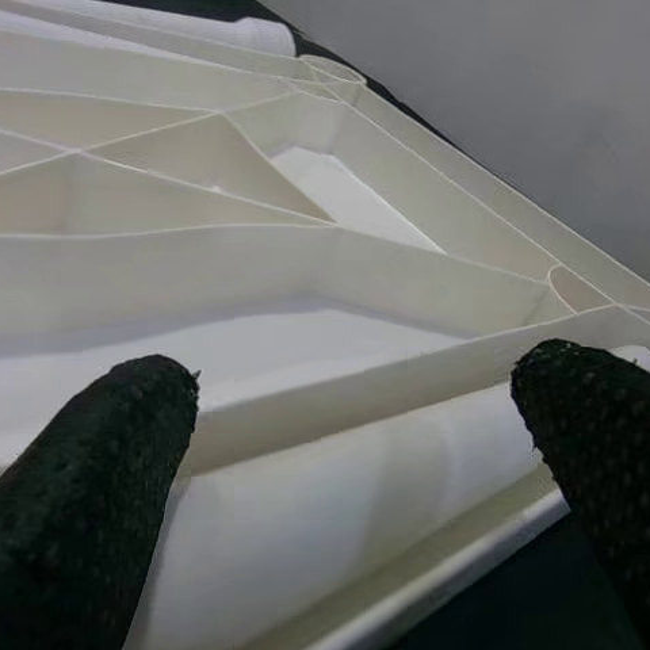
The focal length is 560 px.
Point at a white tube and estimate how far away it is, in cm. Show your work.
Pixel: (268, 534)
Endpoints: (281, 453), (352, 579)
Size in the image = √((352 − 281)² + (579 − 453)²) = 145 px
True size ≈ 2.9 cm
Distance = focal length × true size / size in the image = 560 × 2.9 / 145 = 11.2 cm
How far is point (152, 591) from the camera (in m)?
0.087
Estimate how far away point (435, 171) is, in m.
0.331
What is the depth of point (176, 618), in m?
0.085
